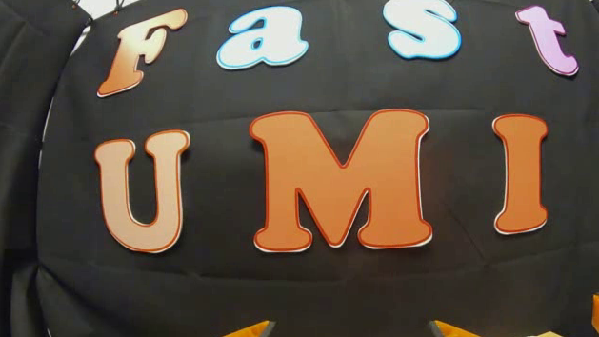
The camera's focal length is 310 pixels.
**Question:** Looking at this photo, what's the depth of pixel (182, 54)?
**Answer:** approx. 745 millimeters

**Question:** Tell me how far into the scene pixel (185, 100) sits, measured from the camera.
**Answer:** approx. 713 millimeters

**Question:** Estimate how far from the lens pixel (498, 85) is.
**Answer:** approx. 593 millimeters

